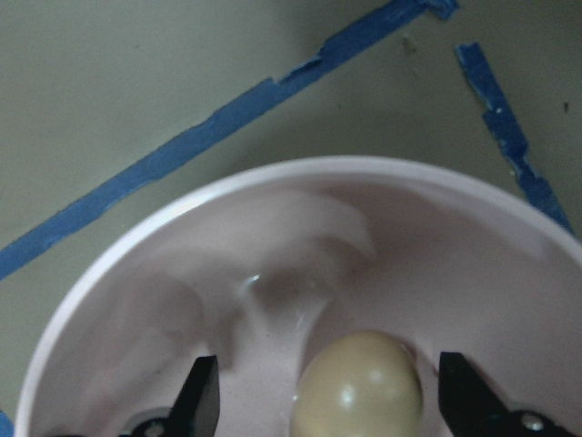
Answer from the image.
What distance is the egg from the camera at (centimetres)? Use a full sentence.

The depth of the egg is 14.7 cm.

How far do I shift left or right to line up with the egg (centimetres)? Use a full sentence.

To be in line with the egg, the fingertips should slide 1.0 cm to the right.

